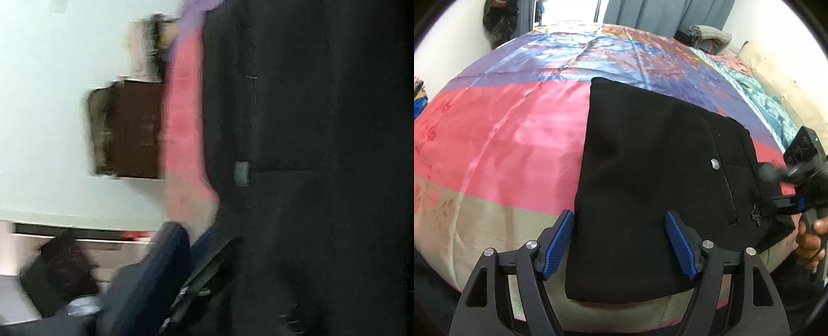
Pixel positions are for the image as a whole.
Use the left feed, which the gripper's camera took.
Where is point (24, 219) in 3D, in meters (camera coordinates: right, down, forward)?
(-1.013, 0.293, 1.933)

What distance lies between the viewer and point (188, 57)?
0.598m

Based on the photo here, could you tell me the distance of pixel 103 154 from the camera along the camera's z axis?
1.738m

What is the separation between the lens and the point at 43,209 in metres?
1.960

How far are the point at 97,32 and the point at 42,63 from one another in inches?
13.42

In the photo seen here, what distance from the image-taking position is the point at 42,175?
76.48 inches

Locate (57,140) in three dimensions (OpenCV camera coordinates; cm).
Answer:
(-80.3, -12.2, 195.2)

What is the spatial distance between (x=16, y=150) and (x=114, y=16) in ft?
2.911

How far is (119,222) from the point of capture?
209.2 cm

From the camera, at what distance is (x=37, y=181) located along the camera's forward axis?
193.8cm

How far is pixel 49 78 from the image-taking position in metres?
1.905

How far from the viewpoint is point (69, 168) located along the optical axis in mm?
1982

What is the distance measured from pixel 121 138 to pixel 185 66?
3.552 feet

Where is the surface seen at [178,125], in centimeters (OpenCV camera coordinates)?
(-4.7, -6.7, 62.8)

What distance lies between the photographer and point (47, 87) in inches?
75.14

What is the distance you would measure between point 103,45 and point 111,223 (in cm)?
95.0

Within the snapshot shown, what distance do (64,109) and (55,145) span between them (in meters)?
0.193
